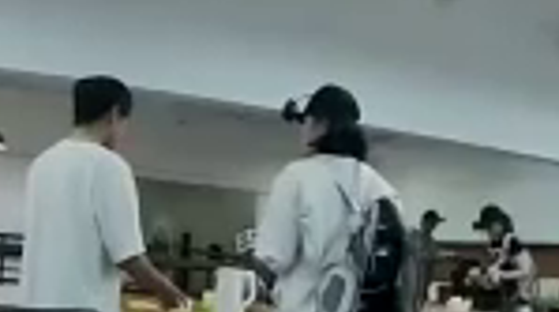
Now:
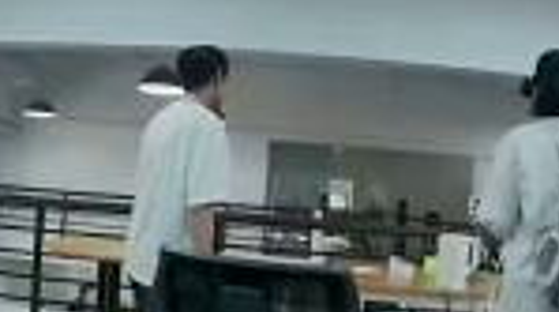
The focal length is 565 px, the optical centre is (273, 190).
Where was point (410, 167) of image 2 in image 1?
[194, 200]
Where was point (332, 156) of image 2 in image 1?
hidden
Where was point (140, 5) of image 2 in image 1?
out of view
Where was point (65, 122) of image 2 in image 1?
out of view
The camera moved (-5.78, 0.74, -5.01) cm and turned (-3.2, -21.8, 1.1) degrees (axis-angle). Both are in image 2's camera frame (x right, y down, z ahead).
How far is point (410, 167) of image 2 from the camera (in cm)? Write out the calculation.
In image 1: (194, 200)
Lens distortion: small
Corrected for the turn = (194, 200) rotated by (3.2, 21.8, -1.1) degrees = (412, 167)
Disparity in x = 412 - 410 = 2 px, too small to triangulate
Estimated depth ~ 548.8 cm
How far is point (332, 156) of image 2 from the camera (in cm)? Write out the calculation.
In image 1: hidden, so can't triangulate
Estimated depth ~ 552.5 cm
